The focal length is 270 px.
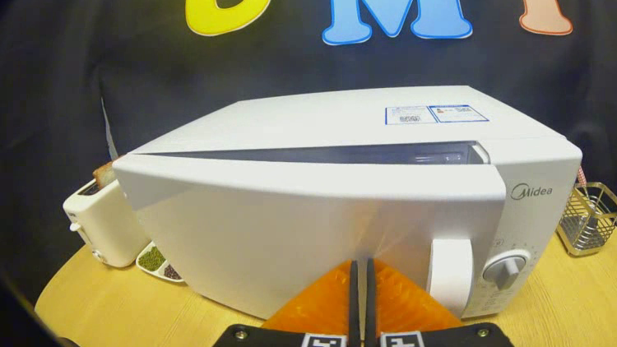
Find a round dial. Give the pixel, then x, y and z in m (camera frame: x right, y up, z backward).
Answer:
(505,268), at (0.141, -0.087, -0.150)

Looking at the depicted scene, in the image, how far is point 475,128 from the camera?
0.506 feet

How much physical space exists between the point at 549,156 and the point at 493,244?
0.261 feet

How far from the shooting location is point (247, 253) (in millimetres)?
177

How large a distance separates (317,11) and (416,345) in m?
0.652

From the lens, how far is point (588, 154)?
1.284ft

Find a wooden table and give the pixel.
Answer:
(594, 315)

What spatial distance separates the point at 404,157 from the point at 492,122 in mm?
85

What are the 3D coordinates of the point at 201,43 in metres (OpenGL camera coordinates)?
(-0.299, 0.373, -0.591)

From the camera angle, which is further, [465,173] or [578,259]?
[578,259]

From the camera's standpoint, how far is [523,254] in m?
0.143

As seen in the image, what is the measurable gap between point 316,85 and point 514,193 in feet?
1.759

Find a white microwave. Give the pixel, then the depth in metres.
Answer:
(355,130), 0.184 metres

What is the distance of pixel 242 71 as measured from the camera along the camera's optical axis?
607 mm

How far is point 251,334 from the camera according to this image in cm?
7.4

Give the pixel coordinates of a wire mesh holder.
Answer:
(590, 216)

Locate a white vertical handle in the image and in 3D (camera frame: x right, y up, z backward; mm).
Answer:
(450, 274), at (62, -55, -103)

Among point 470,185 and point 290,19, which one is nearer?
point 470,185

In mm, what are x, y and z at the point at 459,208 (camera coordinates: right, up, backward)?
(64, -18, -102)

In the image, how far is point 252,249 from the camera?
17.0 centimetres

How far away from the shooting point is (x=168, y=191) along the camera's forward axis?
0.570 ft

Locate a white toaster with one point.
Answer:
(104,224)
